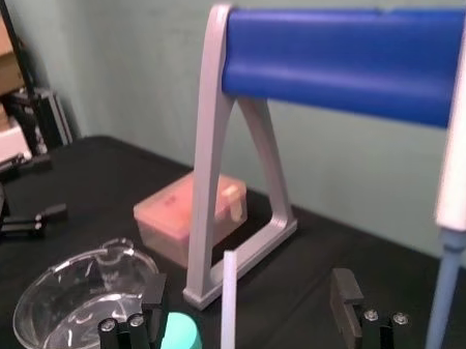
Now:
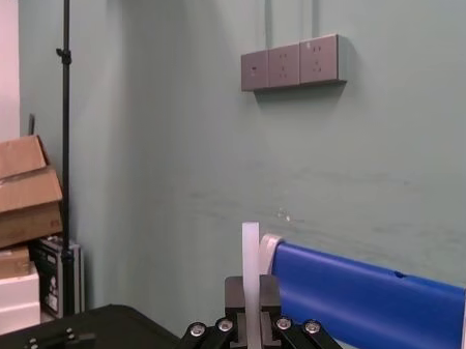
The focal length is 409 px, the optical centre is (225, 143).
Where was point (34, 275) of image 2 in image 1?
[16, 129]
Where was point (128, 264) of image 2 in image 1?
[106, 101]
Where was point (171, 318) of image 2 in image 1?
[158, 144]
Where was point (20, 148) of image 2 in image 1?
out of view
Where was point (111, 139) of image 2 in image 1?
out of view
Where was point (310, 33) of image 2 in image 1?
out of view
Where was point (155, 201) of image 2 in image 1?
[116, 28]
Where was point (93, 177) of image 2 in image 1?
[46, 17]
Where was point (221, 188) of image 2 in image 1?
out of view
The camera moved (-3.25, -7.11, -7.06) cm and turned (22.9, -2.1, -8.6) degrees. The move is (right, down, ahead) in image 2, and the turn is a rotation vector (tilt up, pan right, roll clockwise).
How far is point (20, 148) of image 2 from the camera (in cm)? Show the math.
Same point in image 1: out of view, so can't triangulate
Estimated depth ≈ 171.0 cm
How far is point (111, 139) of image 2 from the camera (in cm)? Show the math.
Same point in image 1: out of view, so can't triangulate
Estimated depth ≈ 151.8 cm
